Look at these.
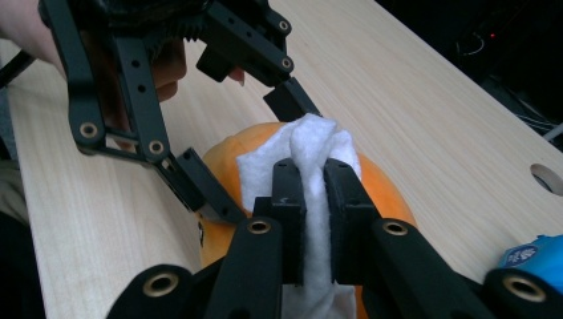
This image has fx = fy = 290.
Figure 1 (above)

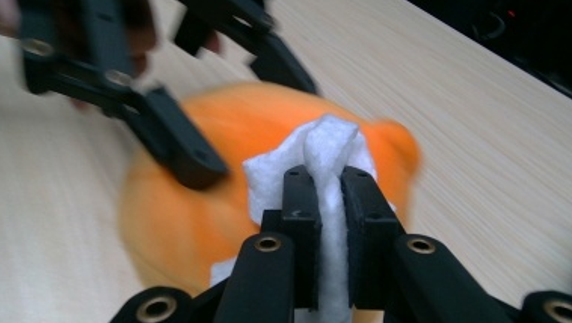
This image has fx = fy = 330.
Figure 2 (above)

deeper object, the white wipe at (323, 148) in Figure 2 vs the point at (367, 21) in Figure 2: The point at (367, 21) in Figure 2.
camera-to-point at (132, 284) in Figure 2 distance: 18.3cm.
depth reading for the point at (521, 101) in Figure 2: 38.9cm.
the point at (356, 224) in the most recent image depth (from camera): 7.6cm.
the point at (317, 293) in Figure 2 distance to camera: 8.4cm.
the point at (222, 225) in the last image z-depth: 11.1cm.
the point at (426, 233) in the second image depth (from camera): 23.7cm.
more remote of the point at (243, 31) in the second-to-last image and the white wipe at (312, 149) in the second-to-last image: The point at (243, 31) in the second-to-last image.
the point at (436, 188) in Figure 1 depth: 30.9cm.
